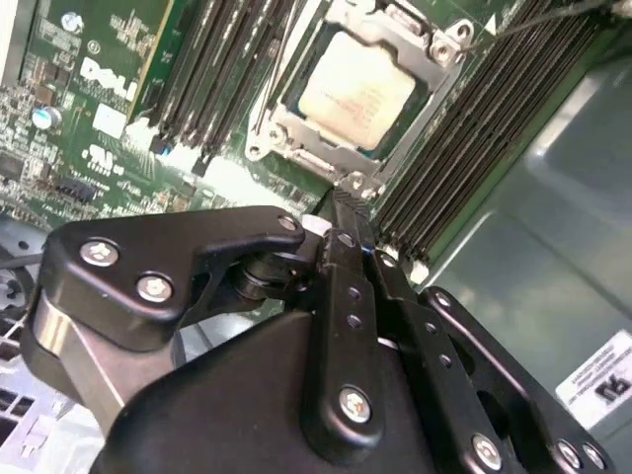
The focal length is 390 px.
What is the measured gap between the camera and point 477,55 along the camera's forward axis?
0.179 metres

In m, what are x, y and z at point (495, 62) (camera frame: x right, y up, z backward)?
(0.084, 0.080, -0.181)

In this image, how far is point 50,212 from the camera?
0.206 meters

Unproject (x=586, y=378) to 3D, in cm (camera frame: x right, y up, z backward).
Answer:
(8.9, -4.7, -12.6)

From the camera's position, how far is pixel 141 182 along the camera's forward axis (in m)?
0.201

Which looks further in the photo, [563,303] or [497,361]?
[563,303]

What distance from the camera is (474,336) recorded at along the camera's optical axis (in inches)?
4.36

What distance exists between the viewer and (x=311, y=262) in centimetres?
12.1

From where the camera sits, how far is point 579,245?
0.151 m

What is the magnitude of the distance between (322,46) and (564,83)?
118 millimetres

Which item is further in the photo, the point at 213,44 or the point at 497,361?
the point at 213,44

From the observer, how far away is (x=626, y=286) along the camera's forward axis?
0.421 ft

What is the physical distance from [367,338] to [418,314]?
2.5 cm

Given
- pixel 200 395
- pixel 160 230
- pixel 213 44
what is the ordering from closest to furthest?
pixel 200 395, pixel 160 230, pixel 213 44

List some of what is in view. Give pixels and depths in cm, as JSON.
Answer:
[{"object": "cpu", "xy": [357, 97], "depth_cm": 17.8}]

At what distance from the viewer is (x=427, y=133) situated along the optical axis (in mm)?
194

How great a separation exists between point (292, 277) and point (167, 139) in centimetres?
10.3

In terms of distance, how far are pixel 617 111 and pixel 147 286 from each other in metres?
0.197
